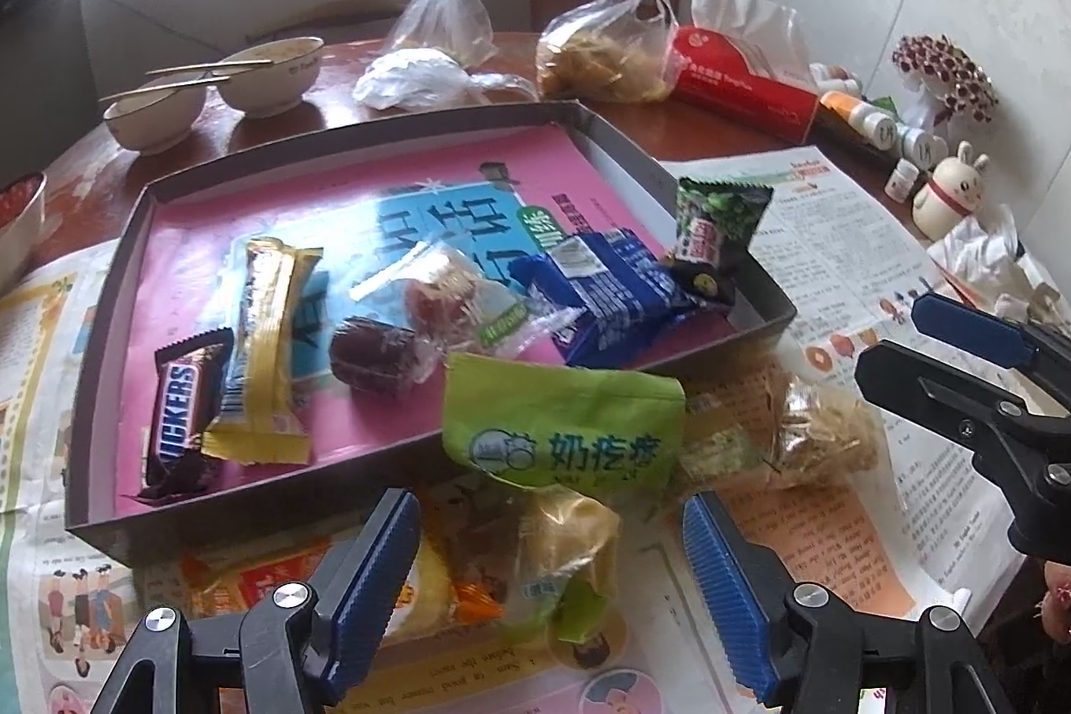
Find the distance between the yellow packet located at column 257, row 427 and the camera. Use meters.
approx. 0.145 meters
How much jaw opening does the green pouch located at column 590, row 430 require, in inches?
approx. 1.4 inches
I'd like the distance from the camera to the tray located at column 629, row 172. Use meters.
approx. 0.284 meters
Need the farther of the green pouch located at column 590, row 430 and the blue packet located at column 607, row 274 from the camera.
the blue packet
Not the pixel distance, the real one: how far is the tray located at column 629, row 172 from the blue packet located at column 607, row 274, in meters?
approx. 0.121 meters
